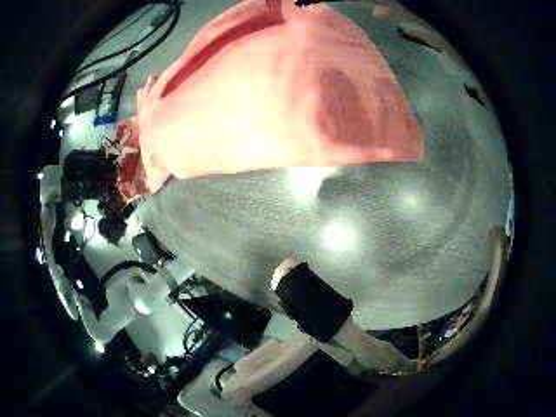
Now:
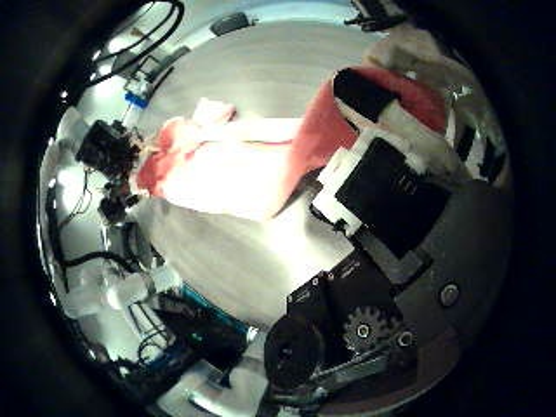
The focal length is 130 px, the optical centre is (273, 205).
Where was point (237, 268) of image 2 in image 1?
[222, 248]
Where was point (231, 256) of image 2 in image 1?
[212, 235]
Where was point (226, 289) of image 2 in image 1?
[224, 271]
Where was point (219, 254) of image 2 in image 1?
[202, 236]
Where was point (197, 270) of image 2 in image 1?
[195, 256]
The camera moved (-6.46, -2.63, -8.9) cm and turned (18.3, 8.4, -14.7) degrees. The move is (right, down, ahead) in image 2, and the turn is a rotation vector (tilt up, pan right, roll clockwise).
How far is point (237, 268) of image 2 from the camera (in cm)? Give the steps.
In image 1: (222, 248)
Lens distortion: too large to triangulate
Depth by eye ≈ 25.7 cm
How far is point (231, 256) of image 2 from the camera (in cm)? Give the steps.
In image 1: (212, 235)
Lens distortion: small
Without the rotation = (212, 235) rotated by (-18.3, -8.4, 14.7) degrees = (164, 265)
Parallax in x = 164 - 231 = -67 px
Pixels from centre = 164 - 273 = -109 px
Depth = (focal length * move right - pixels from centre * move ahead) / parallax = (130 * (-6.46) - (-109) * (-8.9)) / (-67) = (-839.8 - 970.1) / (-67) = -1809.9 / (-67) = 27.0 cm
